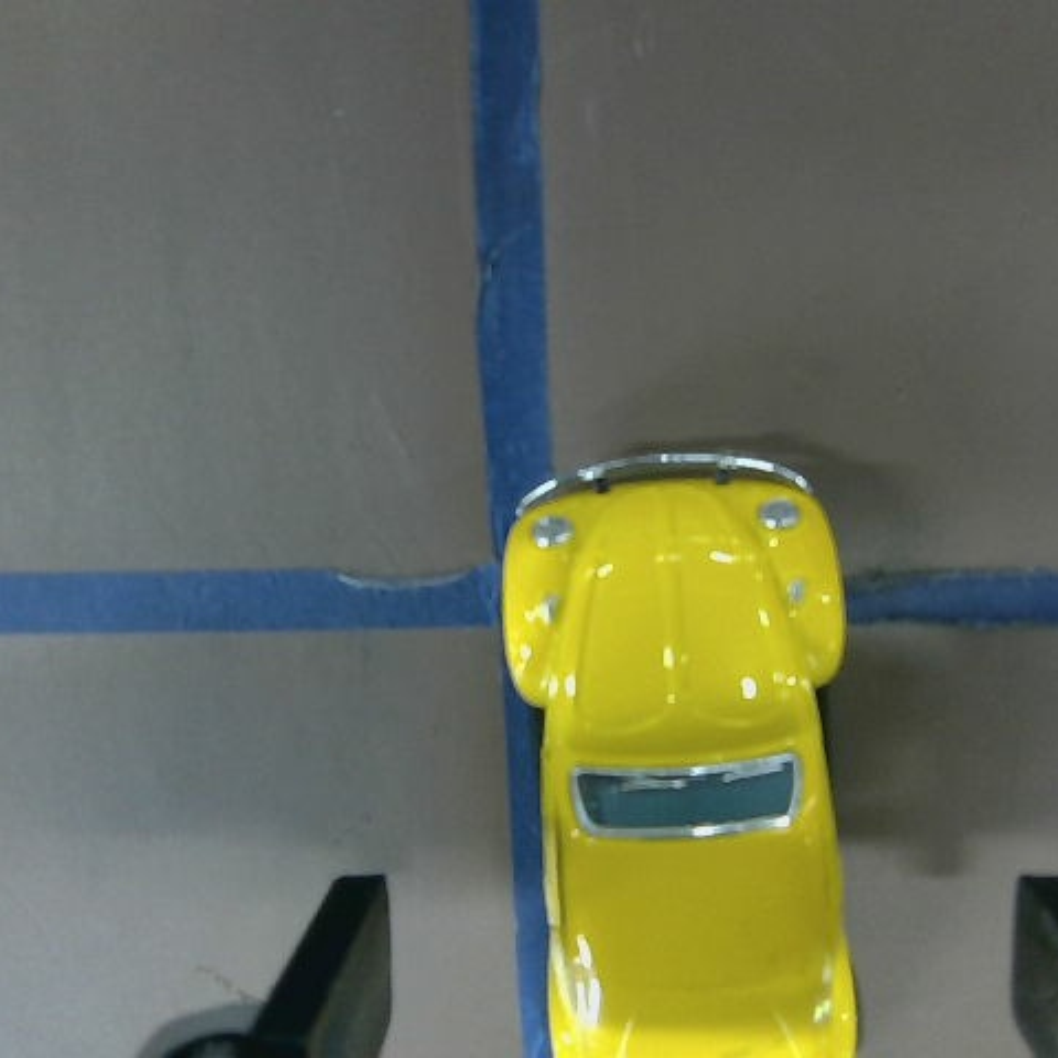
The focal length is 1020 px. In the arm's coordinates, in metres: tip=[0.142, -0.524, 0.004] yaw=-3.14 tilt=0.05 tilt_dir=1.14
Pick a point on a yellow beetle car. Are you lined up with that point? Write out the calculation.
Yellow beetle car: at (677, 600)
Spot straight below the gripper: (695, 899)
Gap right in the picture ≈ -0.003 m
Gap up in the picture ≈ 0.052 m
Picture right, in the arm's axes = (cos(yaw), sin(yaw)) = (cos(-3.14), sin(-3.14)) = (-1.000, -0.002)
Picture up, in the arm's axes = (-sin(yaw), cos(yaw)) = (0.002, -1.000)
Move = gap right × picture right + gap up × picture up = -0.003 × (-1.000, -0.002) + 0.052 × (0.002, -1.000) = (0.003, -0.052) m
Goal = tip + move = (0.142, -0.524) + (0.003, -0.052) = (0.145, -0.576) m
Length of the move = √(0.003² + (-0.052)²) = 0.052 m
Lined up (within 0.02 m)? 0.052 ≥ 0.02, so no
